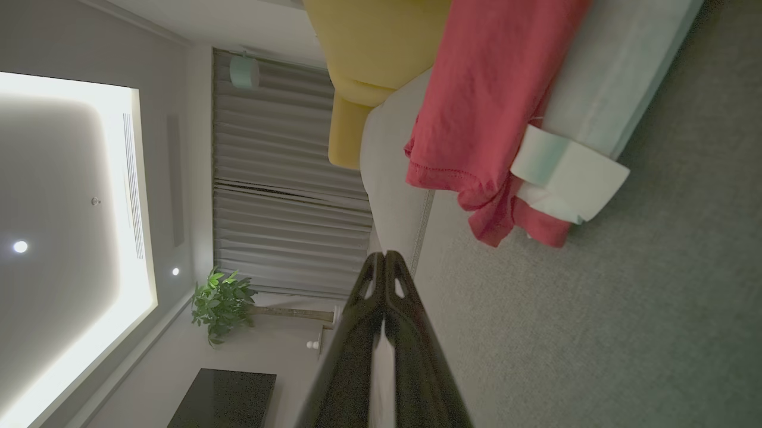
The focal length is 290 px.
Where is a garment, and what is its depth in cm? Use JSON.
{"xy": [506, 39], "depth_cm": 14.9}
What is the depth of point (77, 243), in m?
2.281
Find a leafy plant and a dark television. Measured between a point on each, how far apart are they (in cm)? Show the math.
Leafy plant: at (223, 301), depth ~ 318.3 cm
Dark television: at (226, 400), depth ~ 247.7 cm
Offset in the image plane ~ 80.9 cm
Depth offset = 318.3 - 247.7 = 70.6 cm
Straight-line distance = sqrt(offset in the image plane**2 + depth offset**2) = sqrt(80.9**2 + 70.6**2) = 107.4 cm
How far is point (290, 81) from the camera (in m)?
3.281
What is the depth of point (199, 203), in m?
3.621
